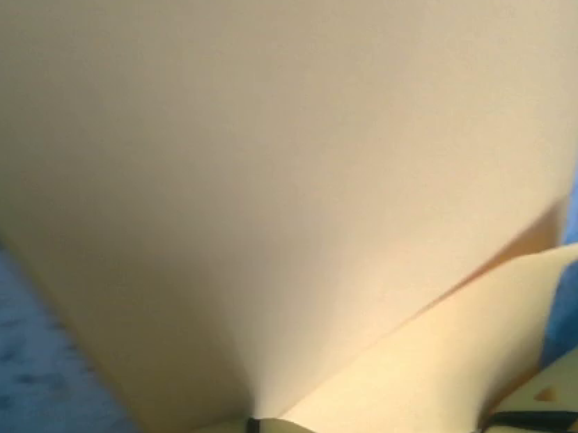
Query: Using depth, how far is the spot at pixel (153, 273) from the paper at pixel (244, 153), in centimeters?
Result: 1.9 cm
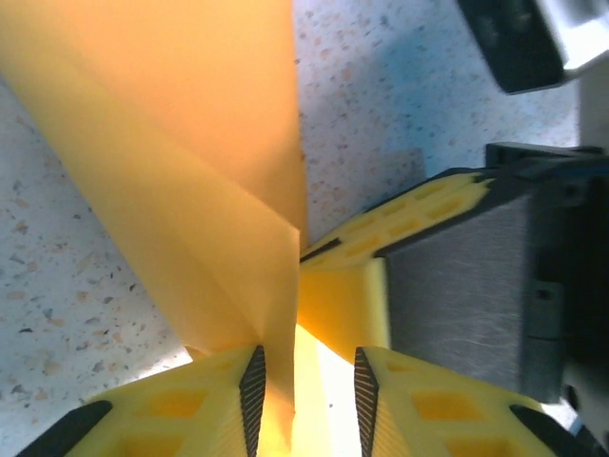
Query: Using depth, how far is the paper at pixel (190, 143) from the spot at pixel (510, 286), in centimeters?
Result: 8.8 cm
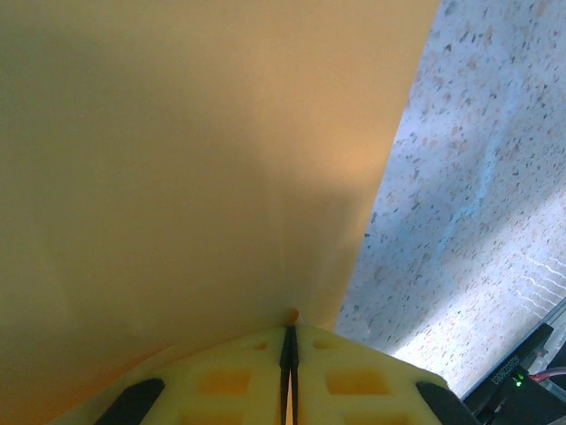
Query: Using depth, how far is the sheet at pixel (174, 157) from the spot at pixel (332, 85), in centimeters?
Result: 3.2 cm
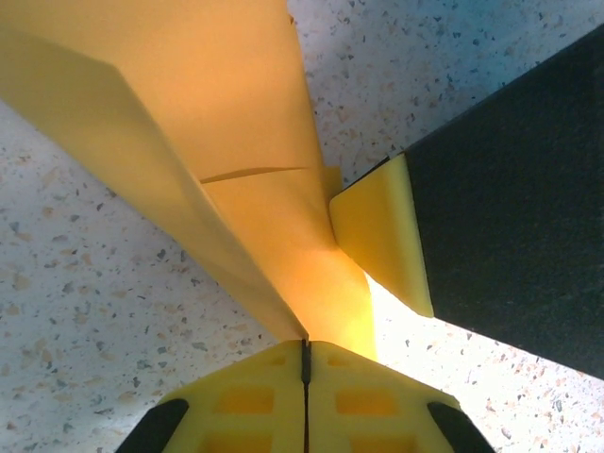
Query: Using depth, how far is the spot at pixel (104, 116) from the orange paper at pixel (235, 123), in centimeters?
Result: 3.2 cm
